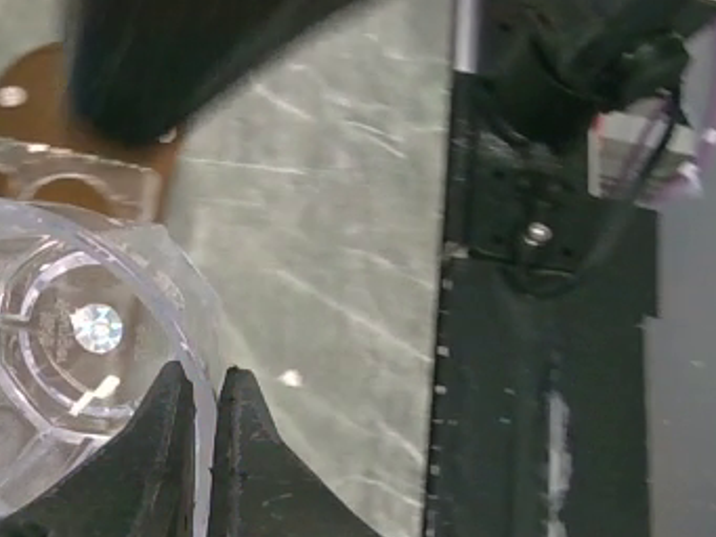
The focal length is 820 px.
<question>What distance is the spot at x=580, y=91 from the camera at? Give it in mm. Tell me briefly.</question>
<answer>About 411 millimetres from the camera.</answer>
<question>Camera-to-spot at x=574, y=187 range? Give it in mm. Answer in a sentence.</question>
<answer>Its depth is about 487 millimetres.</answer>
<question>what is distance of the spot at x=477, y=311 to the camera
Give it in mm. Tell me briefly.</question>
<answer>Maybe 452 millimetres.</answer>
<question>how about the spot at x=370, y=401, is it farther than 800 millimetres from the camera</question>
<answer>No</answer>
